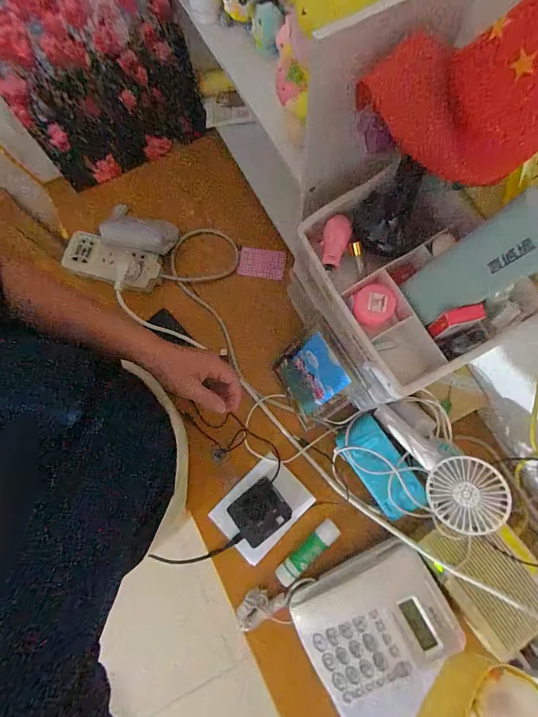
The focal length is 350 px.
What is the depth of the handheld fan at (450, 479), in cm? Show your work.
Edge pixels: (374, 416), (511, 496)
Physical size parallel to the image plane ≈ 21.9 cm
Apparent size = √((511 - 374)² + (496 - 416)²) = 159 px
Distance = focal length · physical size / apparent size = 350 · 21.9 / 159 = 48.2 cm
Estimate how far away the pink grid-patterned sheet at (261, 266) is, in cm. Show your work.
Edge pixels: (238, 261), (285, 267)
Physical size parallel to the image plane ≈ 8.9 cm
Apparent size = √((285 - 238)² + (267 - 261)²) = 47 px
Distance = focal length · physical size / apparent size = 350 · 8.9 / 47 = 66.3 cm
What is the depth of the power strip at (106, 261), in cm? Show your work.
Edge pixels: (65, 249), (160, 276)
Physical size parallel to the image plane ≈ 18.2 cm
Apparent size = √((160 - 65)² + (276 - 249)²) = 99 px
Distance = focal length · physical size / apparent size = 350 · 18.2 / 99 = 64.3 cm
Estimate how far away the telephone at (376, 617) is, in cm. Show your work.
Edge pixels: (336, 567), (416, 716)
Physical size parallel to the image plane ≈ 23.7 cm
Apparent size = √((416 - 336)² + (716 - 567)²) = 169 px
Distance = focal length · physical size / apparent size = 350 · 23.7 / 169 = 49.1 cm
